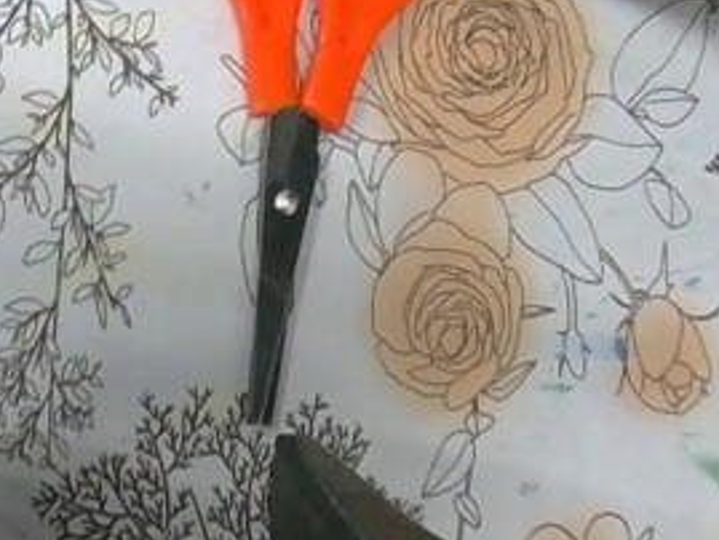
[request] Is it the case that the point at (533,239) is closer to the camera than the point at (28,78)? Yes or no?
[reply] no
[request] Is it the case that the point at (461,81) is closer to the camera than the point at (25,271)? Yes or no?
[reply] no
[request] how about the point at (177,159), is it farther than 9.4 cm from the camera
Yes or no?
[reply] yes
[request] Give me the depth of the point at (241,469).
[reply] The depth is 16.8 cm.
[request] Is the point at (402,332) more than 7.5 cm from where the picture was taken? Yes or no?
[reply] yes
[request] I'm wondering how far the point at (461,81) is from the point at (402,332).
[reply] Roughly 4.1 cm.
